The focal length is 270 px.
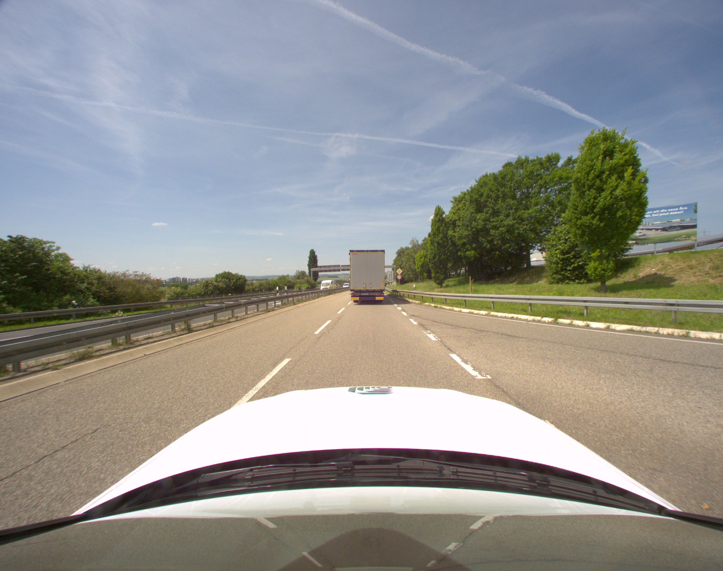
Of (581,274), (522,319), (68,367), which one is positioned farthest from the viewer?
(581,274)

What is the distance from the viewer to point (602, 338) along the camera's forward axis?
694 centimetres

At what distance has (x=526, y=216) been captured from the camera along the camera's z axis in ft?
76.9

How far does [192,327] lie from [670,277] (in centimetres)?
2192

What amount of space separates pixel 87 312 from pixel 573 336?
83.5ft

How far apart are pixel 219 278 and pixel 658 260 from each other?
61924 millimetres

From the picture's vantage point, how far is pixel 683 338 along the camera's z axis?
260 inches

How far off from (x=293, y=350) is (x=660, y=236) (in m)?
31.5

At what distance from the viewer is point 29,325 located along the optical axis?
14829 mm

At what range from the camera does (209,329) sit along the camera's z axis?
29.1 feet

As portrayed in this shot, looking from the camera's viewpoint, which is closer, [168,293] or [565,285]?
[565,285]

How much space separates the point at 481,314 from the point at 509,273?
2042cm

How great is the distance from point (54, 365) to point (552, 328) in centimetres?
1220

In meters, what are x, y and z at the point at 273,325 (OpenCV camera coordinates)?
(-3.58, 1.58, 10.44)

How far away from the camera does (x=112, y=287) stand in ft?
72.7

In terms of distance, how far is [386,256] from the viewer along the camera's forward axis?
19.1 meters

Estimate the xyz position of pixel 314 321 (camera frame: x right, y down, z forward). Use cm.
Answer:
(-215, 155, 1118)

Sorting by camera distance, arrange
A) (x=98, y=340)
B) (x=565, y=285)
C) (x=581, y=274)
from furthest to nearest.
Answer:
(x=581, y=274)
(x=565, y=285)
(x=98, y=340)

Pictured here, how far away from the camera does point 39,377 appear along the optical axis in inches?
167

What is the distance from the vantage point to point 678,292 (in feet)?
37.0

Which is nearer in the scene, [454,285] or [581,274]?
[581,274]

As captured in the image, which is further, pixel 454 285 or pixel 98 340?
pixel 454 285

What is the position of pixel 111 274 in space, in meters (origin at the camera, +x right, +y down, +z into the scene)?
(-22.16, -0.81, 23.48)
